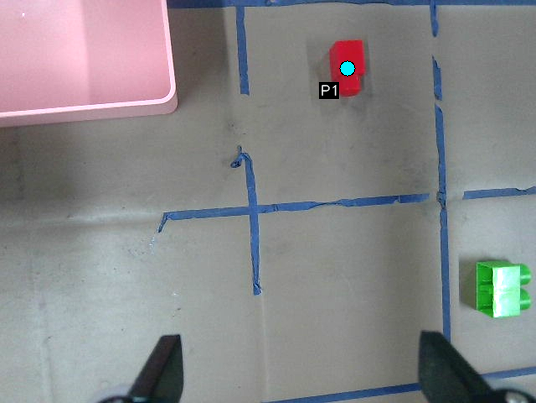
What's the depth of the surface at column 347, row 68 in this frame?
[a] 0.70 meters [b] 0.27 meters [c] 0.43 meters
c
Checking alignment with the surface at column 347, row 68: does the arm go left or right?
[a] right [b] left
a
